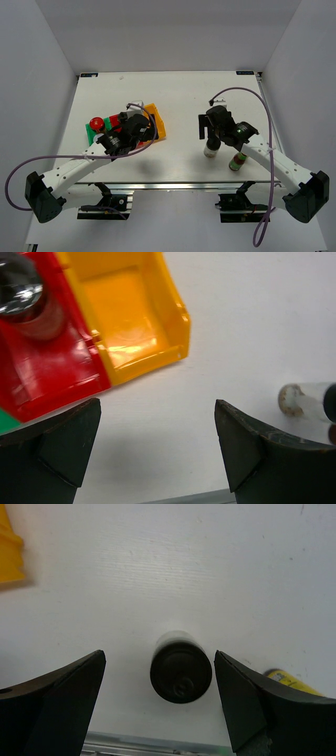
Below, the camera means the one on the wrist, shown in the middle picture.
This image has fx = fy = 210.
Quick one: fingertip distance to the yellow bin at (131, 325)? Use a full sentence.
The separation between the fingertips and the yellow bin at (131, 325) measures 0.204 m.
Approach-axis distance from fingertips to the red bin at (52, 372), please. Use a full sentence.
The approach depth from the fingertips to the red bin at (52, 372) is about 0.109 m.
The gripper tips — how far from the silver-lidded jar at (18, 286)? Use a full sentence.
Right now, the silver-lidded jar at (18, 286) is 0.168 m from the gripper tips.
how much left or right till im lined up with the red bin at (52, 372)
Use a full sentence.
The left/right gap between the gripper fingers and the red bin at (52, 372) measures 0.155 m left.
